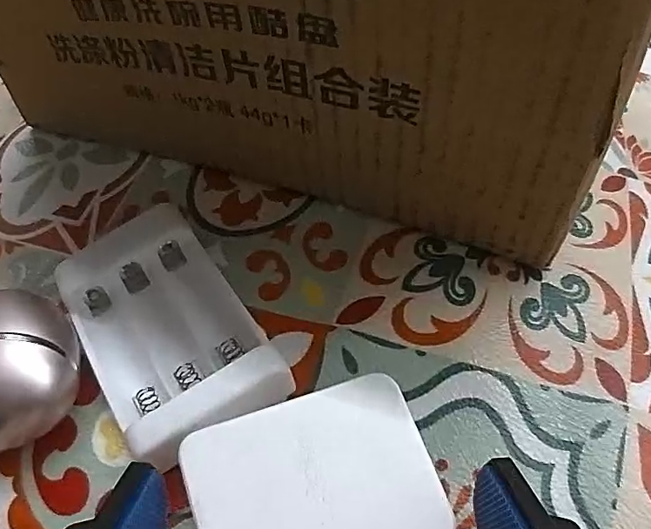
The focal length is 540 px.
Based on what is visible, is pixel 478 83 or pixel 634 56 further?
pixel 478 83

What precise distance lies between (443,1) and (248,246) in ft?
0.331

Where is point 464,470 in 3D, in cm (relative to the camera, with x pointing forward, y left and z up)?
(12.8, -3.6, -5.3)

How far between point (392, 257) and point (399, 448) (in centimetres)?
7.1

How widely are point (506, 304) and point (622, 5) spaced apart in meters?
0.097

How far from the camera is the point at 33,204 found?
195mm

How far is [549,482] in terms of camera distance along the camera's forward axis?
0.124 m

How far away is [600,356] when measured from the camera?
144mm

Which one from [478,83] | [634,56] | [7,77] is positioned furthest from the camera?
[7,77]

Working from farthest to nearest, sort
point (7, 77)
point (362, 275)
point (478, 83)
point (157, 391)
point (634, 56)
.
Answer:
point (7, 77)
point (362, 275)
point (157, 391)
point (478, 83)
point (634, 56)

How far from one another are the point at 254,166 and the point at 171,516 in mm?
114

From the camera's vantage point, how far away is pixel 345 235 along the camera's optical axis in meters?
0.175

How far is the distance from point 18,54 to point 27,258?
0.082 metres

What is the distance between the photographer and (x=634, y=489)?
120 mm

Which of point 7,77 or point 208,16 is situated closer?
point 208,16

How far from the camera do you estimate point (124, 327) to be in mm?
150

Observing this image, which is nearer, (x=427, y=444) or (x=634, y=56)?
(x=634, y=56)

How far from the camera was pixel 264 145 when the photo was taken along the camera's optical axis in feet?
0.551

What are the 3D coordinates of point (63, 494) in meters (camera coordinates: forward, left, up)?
(0.128, 0.074, -0.063)

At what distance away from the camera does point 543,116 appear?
0.113 metres

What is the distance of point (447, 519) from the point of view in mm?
101

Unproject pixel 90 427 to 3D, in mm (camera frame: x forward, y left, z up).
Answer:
(140, 68, -46)
